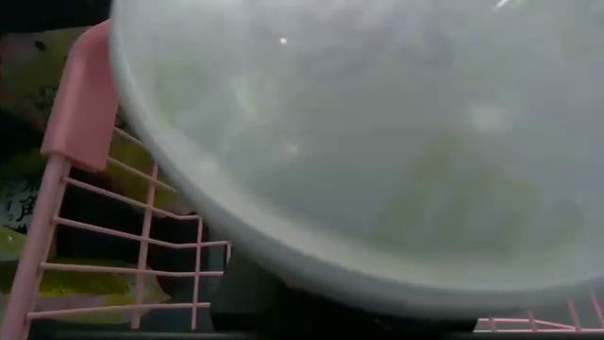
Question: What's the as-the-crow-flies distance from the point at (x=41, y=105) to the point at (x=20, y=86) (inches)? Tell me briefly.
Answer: The Euclidean distance from the point at (x=41, y=105) to the point at (x=20, y=86) measures 0.7 inches.

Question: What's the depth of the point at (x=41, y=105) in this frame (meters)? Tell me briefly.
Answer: The point at (x=41, y=105) has a depth from the camera of 0.261 meters.

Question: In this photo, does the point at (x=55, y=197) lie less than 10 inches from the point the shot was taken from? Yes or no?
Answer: yes

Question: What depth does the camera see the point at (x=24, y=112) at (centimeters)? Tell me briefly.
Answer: The point at (x=24, y=112) appears at a camera distance of 27.7 centimeters.

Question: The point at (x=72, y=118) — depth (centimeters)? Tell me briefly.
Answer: Seen from the camera, the point at (x=72, y=118) lies at a depth of 15.6 centimeters.

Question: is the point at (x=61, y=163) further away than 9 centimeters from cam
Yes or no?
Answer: yes

